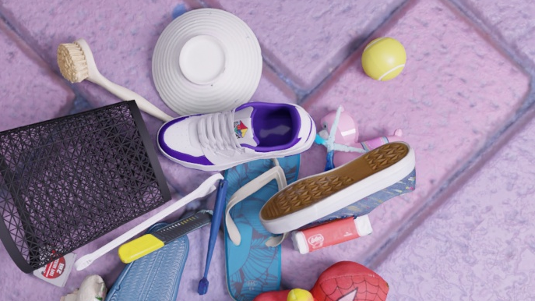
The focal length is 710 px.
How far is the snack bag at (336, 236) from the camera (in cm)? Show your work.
Opposite edges: (293, 244), (370, 221)
Physical span across the line of sight ≈ 12.2 cm
Span in pixels = √((370 − 293)² + (244 − 221)²) = 80 px
Depth = focal length × physical span ÷ span in pixels = 710 × 12.2 ÷ 80 = 108.3 cm
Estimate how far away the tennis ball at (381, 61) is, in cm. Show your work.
Opposite edges: (361, 58), (406, 58)
Physical span across the line of sight ≈ 7.0 cm
Span in pixels = 406 − 361 = 45 px
Depth = focal length × physical span ÷ span in pixels = 710 × 7.0 ÷ 45 = 110.4 cm
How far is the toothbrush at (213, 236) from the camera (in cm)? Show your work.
Opposite edges: (224, 179), (202, 295)
Physical span across the line of sight ≈ 18.6 cm
Span in pixels = √((224 − 202)² + (295 − 179)²) = 118 px
Depth = focal length × physical span ÷ span in pixels = 710 × 18.6 ÷ 118 = 111.9 cm
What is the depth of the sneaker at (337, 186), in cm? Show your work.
Opposite edges: (261, 223), (414, 160)
Physical span across the line of sight ≈ 23.9 cm
Span in pixels = √((414 − 261)² + (223 − 160)²) = 165 px
Depth = focal length × physical span ÷ span in pixels = 710 × 23.9 ÷ 165 = 102.8 cm
